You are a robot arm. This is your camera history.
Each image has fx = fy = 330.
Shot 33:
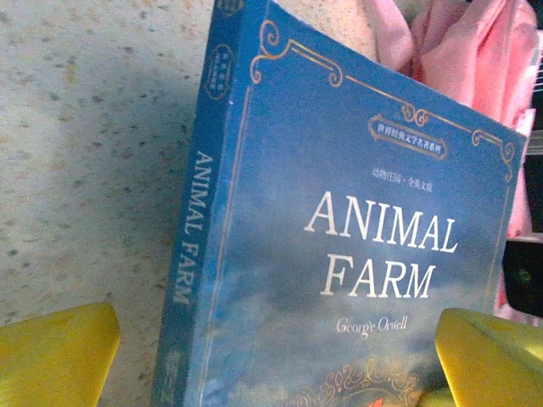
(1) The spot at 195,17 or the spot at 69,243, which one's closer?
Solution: the spot at 69,243
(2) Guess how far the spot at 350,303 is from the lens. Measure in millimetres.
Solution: 105 mm
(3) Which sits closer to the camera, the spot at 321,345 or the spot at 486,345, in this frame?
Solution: the spot at 486,345
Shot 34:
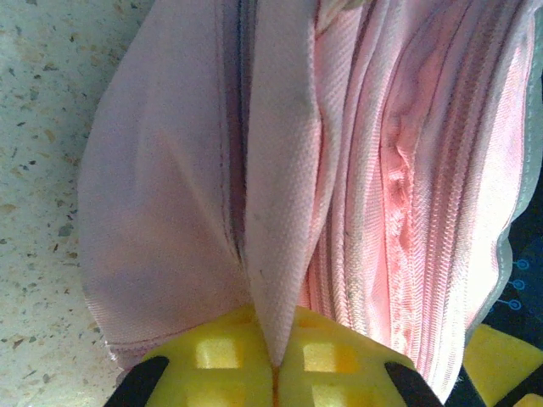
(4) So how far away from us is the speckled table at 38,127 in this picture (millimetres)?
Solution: 105 mm
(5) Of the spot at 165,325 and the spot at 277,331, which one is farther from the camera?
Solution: the spot at 165,325
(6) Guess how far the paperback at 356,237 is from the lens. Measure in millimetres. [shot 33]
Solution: 102 mm
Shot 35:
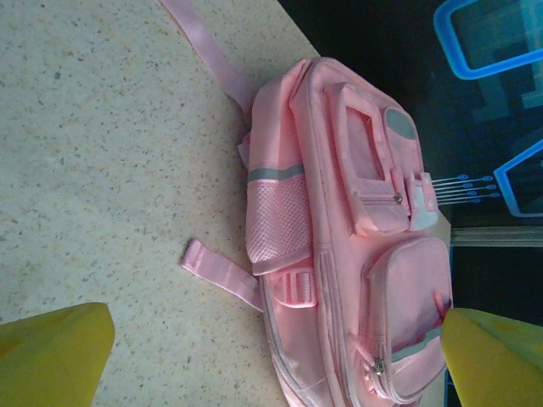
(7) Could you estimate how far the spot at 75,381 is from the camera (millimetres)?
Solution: 79 mm
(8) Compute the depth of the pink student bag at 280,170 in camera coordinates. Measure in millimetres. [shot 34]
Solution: 74 mm
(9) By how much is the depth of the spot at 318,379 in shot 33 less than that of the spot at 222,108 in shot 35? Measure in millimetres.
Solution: 219 mm
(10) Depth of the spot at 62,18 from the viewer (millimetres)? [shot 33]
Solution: 109 mm
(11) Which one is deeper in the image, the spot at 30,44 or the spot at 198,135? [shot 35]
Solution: the spot at 198,135
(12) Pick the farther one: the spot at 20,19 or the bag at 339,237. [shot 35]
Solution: the bag at 339,237
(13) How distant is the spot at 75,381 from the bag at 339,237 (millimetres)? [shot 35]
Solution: 235 mm
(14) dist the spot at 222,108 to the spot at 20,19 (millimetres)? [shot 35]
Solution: 162 mm
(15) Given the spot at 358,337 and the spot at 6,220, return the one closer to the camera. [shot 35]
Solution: the spot at 6,220
